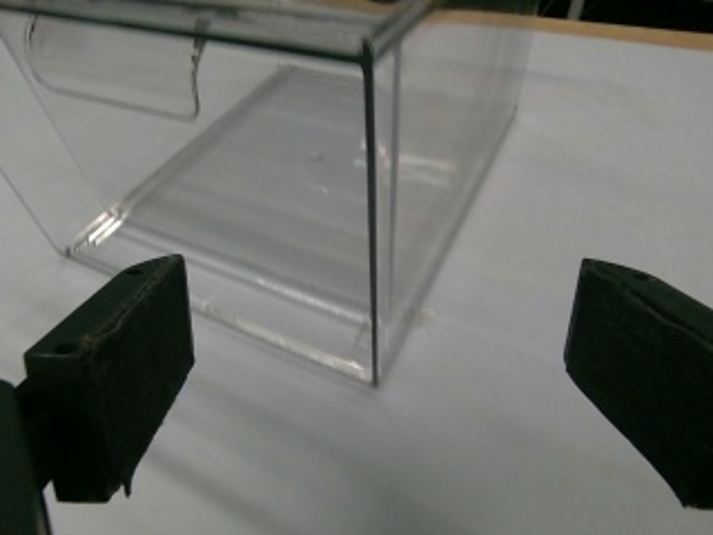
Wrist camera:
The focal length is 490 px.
Q1. Distance, the point at (21, 348) to the point at (453, 364), in centimeters?
A1. Roughly 16.3 centimeters.

Q2. Estimate the camera's range to the point at (453, 364). In centimeters, please.
A2. Roughly 16.8 centimeters.

Q3. Estimate the distance between the camera and the point at (21, 348). In centimeters, please.
A3. Roughly 18.0 centimeters.

Q4. Which one is farther, camera-wise: the point at (613, 179) or the point at (424, 511)?
A4. The point at (613, 179).

Q5. am i right that the point at (411, 61) is further from camera than the point at (295, 507)
A5. No.

Q6. I need the actual distance from the point at (424, 511) to the point at (295, 507), not the on-screen one. In centimeters, please.
A6. Roughly 3.7 centimeters.

Q7. i need the depth for the point at (63, 121)
In centimeters, please.
A7. Roughly 17.3 centimeters.

